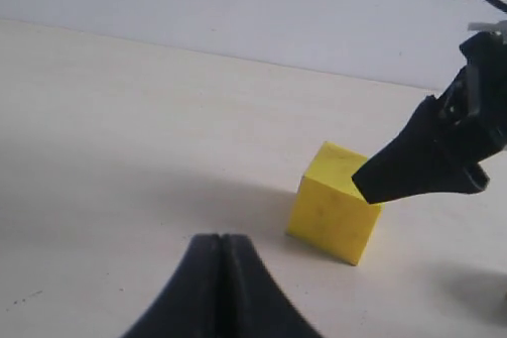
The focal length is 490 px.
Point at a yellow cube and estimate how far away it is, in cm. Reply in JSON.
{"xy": [333, 217], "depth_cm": 37.3}
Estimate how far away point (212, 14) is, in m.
0.648
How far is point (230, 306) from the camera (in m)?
0.091
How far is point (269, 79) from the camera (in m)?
0.641
